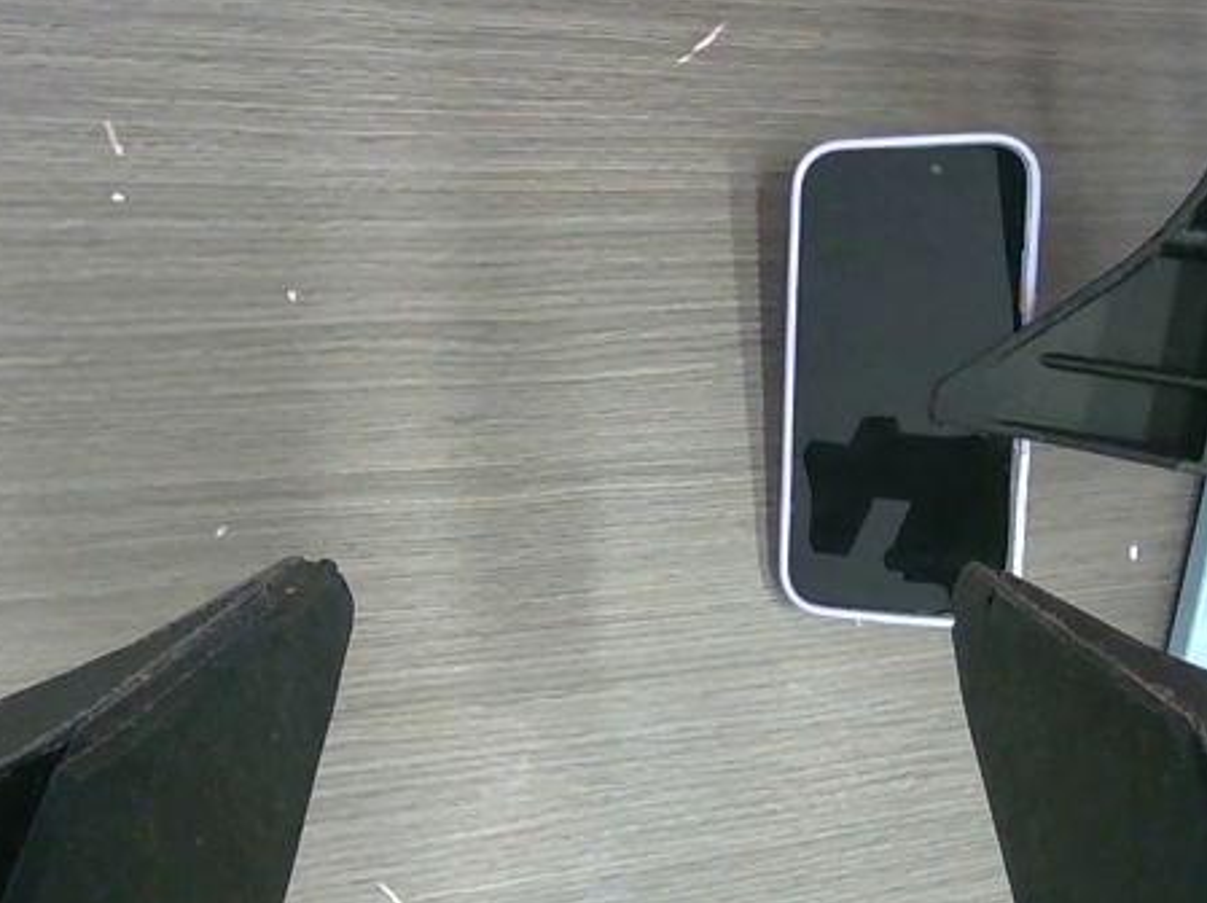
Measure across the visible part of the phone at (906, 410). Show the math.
Actual span ≈ 16.4 cm
Opposite edges: (899, 622), (917, 139)
Apparent span = √((917 - 899)² + (622 - 139)²) = 483 px
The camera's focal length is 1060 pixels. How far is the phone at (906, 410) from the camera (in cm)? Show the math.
Depth = focal length × actual span / apparent span = 1060 × 16.4 / 483 = 36.0 cm
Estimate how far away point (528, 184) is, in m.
0.337
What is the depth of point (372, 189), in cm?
32.4
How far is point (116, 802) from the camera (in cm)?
8.7
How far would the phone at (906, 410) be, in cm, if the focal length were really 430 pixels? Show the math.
Depth = focal length × actual span / apparent span = 430 × 16.4 / 483 = 14.6 cm
